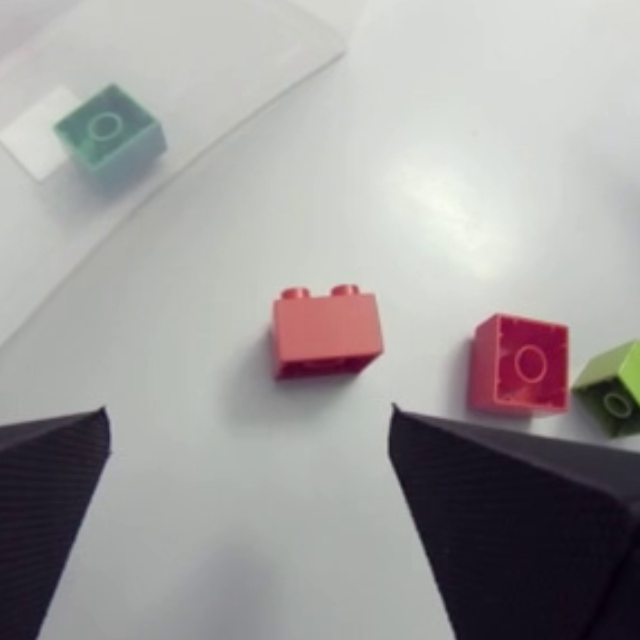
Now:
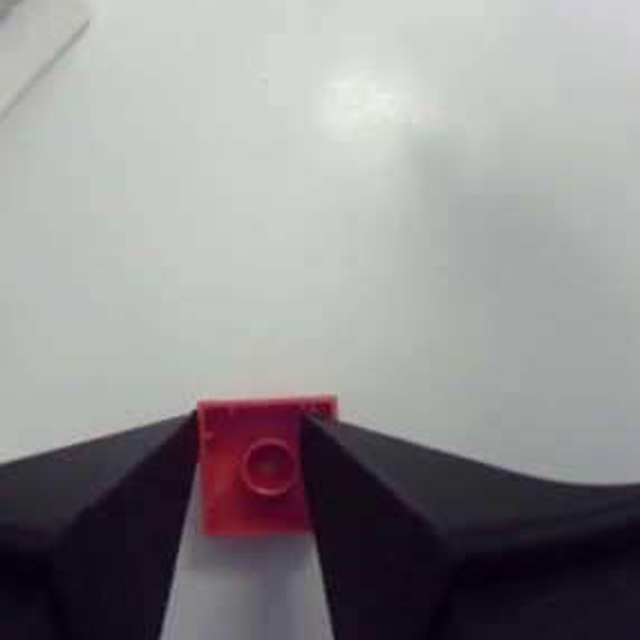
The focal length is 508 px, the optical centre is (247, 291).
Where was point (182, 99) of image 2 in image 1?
[419, 129]
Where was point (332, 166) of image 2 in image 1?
[513, 200]
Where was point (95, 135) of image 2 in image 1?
[356, 135]
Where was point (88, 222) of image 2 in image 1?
[352, 193]
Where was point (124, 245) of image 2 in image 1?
[378, 215]
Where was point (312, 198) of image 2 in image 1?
[500, 216]
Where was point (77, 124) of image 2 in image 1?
[342, 123]
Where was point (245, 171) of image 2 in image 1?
[460, 188]
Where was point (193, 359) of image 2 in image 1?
[421, 302]
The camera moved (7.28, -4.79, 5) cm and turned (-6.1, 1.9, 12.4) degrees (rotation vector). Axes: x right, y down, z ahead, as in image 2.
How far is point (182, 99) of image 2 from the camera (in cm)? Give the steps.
Match in image 1: (419, 129)
Lens distortion: too large to triangulate
Depth by eye ≈ 15.7 cm
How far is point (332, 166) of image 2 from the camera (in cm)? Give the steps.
Match in image 1: (513, 200)
Lens distortion: too large to triangulate
Depth by eye ≈ 15.0 cm
